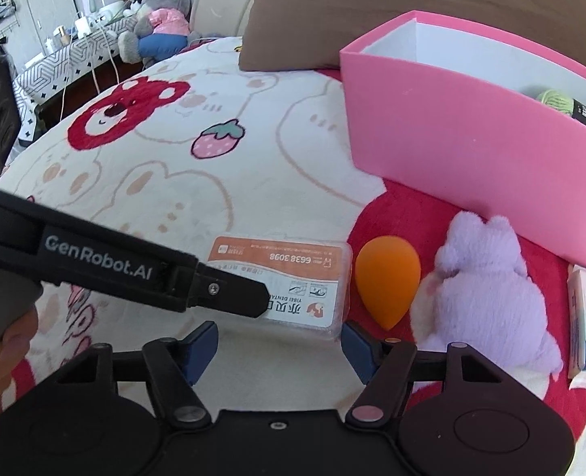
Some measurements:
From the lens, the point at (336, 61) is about 37.6cm away.
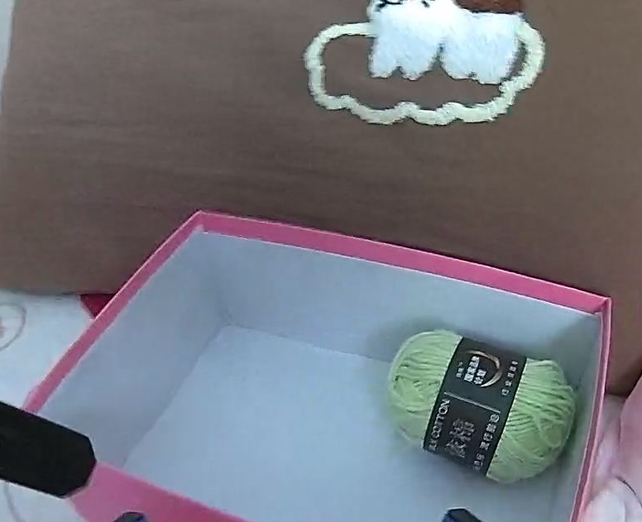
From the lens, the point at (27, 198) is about 51.4cm away.
